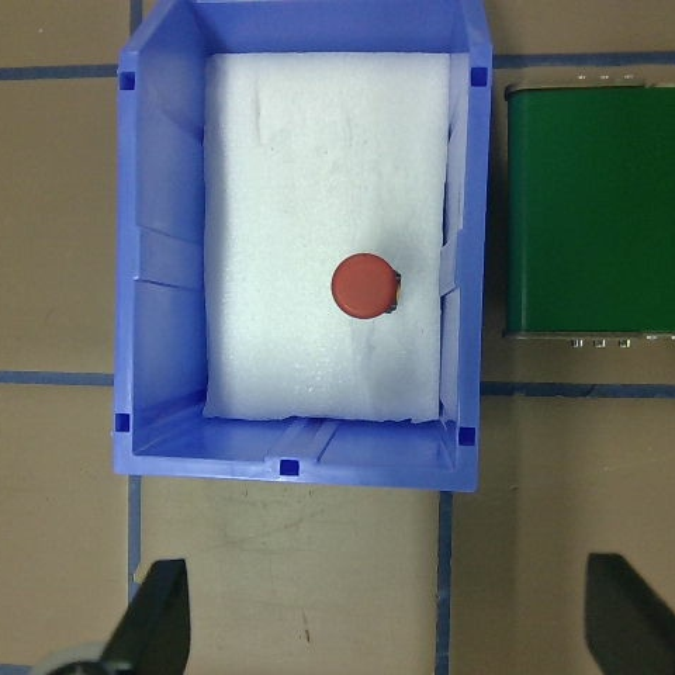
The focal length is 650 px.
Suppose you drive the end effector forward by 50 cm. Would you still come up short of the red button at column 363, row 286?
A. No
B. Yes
A

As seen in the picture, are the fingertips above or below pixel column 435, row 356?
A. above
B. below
B

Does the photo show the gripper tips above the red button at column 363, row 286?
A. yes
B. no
B

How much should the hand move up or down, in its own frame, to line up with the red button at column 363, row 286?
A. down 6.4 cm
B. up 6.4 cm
B

